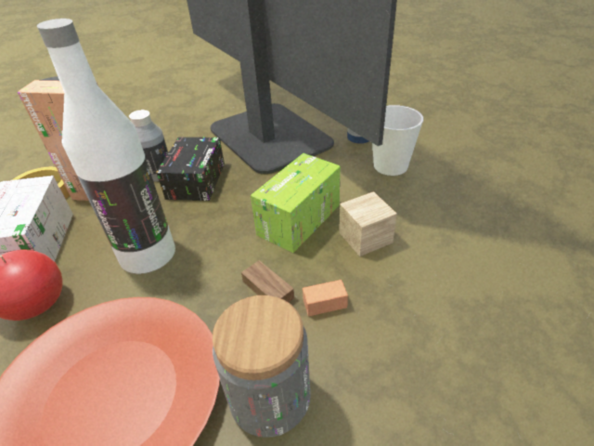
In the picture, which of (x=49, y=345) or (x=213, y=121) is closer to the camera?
(x=49, y=345)

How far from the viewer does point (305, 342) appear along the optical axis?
356mm

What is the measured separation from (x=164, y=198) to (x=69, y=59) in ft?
0.983

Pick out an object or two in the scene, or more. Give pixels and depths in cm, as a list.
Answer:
- box (296, 202): 54.3 cm
- jar (263, 364): 32.3 cm
- cube (367, 223): 53.4 cm
- block (325, 297): 48.6 cm

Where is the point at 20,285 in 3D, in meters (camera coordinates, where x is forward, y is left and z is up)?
(0.472, 0.304, -0.069)

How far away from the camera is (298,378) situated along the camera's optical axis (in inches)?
13.80

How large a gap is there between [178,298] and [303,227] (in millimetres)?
187

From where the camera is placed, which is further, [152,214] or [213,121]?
[213,121]

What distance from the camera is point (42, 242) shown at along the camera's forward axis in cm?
56.2

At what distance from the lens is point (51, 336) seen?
471 mm

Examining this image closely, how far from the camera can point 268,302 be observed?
367 millimetres

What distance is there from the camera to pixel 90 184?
469mm

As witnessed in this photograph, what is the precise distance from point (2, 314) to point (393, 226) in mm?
477

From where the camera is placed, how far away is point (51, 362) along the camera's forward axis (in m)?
0.457

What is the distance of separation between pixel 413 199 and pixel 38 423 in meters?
0.548

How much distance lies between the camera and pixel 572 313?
18.90 inches

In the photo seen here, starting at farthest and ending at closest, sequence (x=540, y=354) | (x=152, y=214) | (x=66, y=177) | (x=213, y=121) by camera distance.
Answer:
(x=213, y=121), (x=66, y=177), (x=152, y=214), (x=540, y=354)

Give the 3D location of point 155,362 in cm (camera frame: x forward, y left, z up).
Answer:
(45.8, 15.3, -15.1)
